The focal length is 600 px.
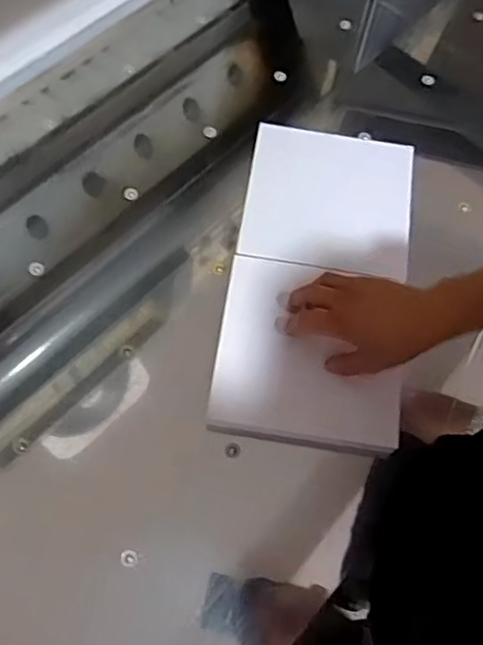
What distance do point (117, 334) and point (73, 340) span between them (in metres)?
0.10

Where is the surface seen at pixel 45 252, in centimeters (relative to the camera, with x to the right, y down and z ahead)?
(-32.4, -11.4, 99.2)

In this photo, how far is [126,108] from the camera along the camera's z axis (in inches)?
40.16

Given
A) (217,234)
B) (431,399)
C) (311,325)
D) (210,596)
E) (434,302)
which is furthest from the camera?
(217,234)

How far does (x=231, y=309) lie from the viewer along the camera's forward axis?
0.66 metres

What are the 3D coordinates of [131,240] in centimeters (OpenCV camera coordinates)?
(-19.7, -14.5, 108.0)

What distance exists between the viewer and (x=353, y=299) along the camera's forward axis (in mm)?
581

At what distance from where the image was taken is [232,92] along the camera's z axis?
1.14 metres

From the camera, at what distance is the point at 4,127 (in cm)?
93.2

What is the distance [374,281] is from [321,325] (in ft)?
0.22

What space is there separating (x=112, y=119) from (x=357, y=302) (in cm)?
62.3

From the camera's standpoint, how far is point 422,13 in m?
1.14

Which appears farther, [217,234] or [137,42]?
[217,234]

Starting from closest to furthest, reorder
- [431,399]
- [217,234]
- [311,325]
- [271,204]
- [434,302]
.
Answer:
[434,302]
[311,325]
[271,204]
[431,399]
[217,234]

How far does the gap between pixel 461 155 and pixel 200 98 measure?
0.47 metres

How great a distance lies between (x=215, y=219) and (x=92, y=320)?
305mm

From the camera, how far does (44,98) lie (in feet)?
3.13

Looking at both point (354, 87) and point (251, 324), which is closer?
point (251, 324)

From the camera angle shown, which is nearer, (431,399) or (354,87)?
(431,399)

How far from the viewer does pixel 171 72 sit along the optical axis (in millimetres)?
1048

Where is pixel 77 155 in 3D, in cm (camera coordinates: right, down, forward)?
(-26.5, -26.9, 98.2)

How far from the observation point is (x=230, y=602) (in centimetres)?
104.6

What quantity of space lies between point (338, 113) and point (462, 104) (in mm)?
224
